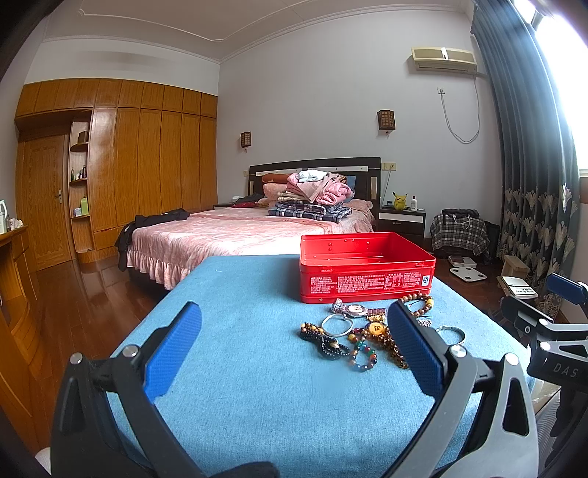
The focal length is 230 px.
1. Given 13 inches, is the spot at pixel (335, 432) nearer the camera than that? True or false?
True.
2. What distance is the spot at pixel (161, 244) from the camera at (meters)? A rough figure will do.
1.16 meters.
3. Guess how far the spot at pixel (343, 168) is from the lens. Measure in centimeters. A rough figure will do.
256 centimeters.
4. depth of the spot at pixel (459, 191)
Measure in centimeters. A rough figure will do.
194 centimeters.
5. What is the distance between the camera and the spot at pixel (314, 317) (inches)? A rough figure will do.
13 inches.
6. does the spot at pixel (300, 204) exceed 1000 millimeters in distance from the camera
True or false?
True.
